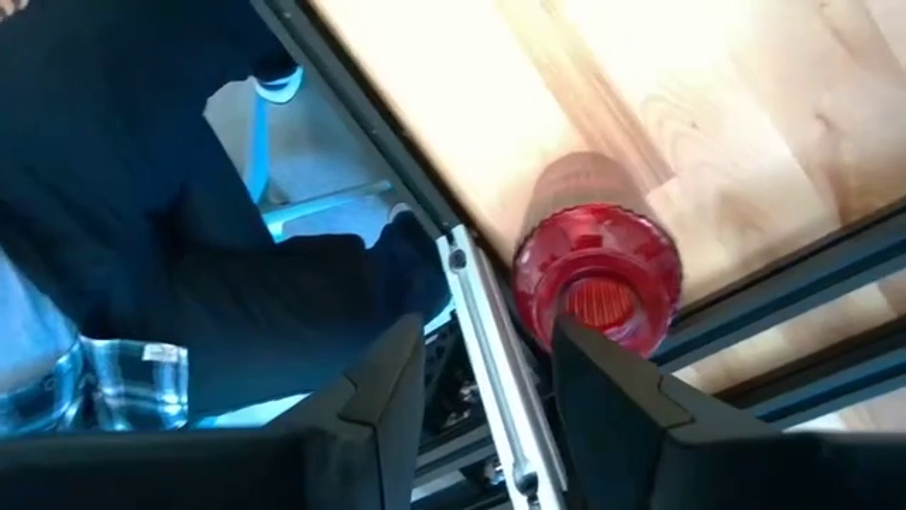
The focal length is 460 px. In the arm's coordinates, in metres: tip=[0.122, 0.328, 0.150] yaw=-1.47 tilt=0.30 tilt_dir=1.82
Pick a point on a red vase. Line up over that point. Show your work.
Red vase: at (595, 278)
Spot straight below the gripper: (554, 184)
Offset right in the picture ≈ 0.022 m
Offset up in the picture ≈ 0.003 m
Picture right, in the arm's axes = (cos(yaw), sin(yaw)) = (cos(-1.47), sin(-1.47)) = (0.101, -0.995)
Picture up, in the arm's axes = (-sin(yaw), cos(yaw)) = (0.995, 0.101)
Move = offset right · picture right + offset up · picture up = 0.022 · (0.101, -0.995) + 0.003 · (0.995, 0.101) = (0.005, -0.022) m
Target = tip + move = (0.122, 0.328) + (0.005, -0.022) = (0.127, 0.306) m
Distance to move = √(0.005² + (-0.022)²) = 0.023 m
Lined up already (within 0.02 m)? 0.023 ≥ 0.02, so no
